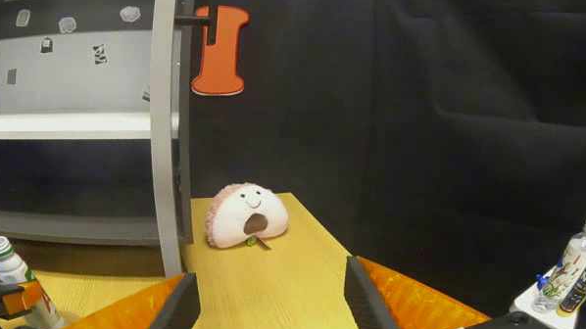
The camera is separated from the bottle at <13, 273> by 23.1 centimeters.
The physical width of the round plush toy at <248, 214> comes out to 19.1 centimeters.
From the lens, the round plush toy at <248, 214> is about 71.0 centimeters away.
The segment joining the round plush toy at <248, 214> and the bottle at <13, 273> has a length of 53.8 centimeters.
